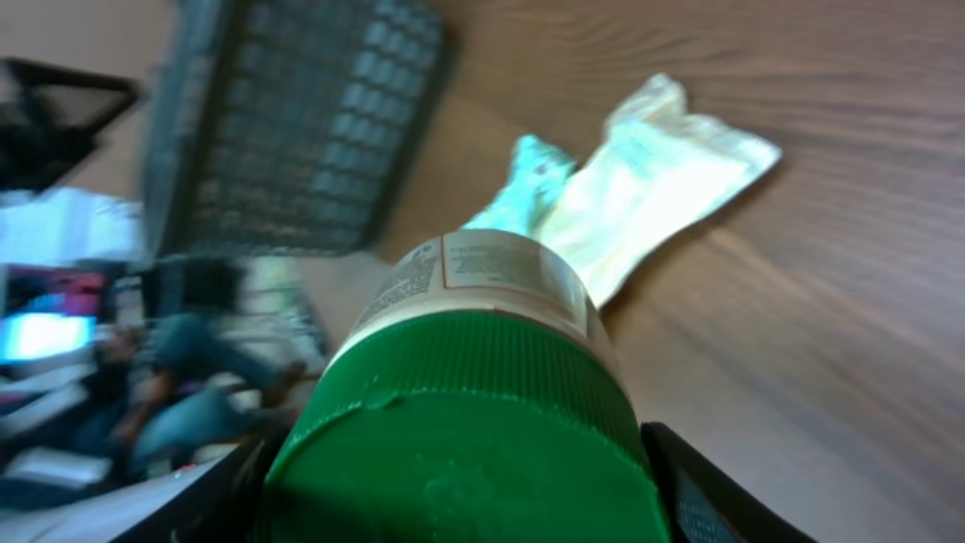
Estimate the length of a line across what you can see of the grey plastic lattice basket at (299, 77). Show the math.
True size: about 34.4 cm
Edges: (151, 128), (418, 128)
Size in pixels = 418 - 151 = 267 px
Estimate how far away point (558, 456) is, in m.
0.07
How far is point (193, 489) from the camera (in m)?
0.06
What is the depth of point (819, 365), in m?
0.29
